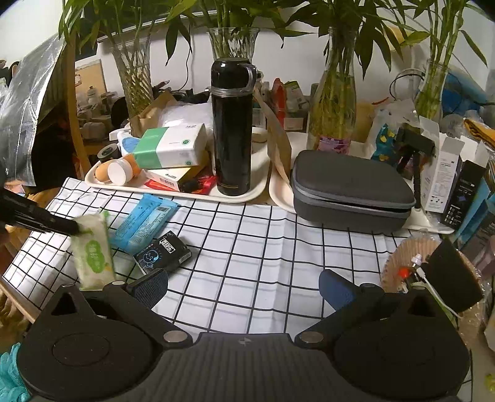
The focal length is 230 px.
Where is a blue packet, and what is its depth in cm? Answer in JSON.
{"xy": [145, 220], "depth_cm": 37.5}
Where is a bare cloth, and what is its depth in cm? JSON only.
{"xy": [263, 247], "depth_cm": 34.9}
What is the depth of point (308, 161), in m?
0.382
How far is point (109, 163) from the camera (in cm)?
44.8
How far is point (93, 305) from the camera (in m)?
0.068
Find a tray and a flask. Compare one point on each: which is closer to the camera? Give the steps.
Tray: pixel (254, 189), depth ≈ 43.5 cm
Flask: pixel (232, 130), depth ≈ 34.3 cm
Depths: 34.3 < 43.5
Closer to the camera: flask
